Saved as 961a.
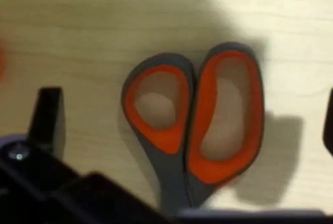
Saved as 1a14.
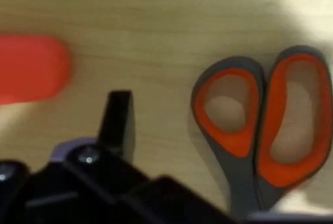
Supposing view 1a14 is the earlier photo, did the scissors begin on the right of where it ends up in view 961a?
Yes.
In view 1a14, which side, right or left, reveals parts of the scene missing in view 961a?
Left.
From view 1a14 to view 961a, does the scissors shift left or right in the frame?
Left.
